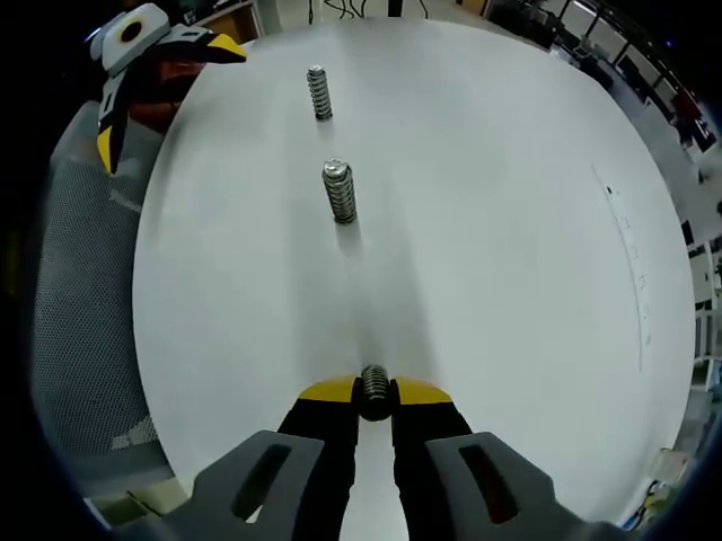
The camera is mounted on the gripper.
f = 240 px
Q1. Depth of the point at (464,409) from the viewer (cm)?
A1. About 13.7 cm.

Q2. Which of the two, the point at (555,145) or the point at (495,335), is further from the camera?
A2. It's the point at (555,145).

Q3. Estimate the true distance between the point at (486,118) and the point at (464,409). Report lengths in cm.
A3. That's roughly 27.2 cm.

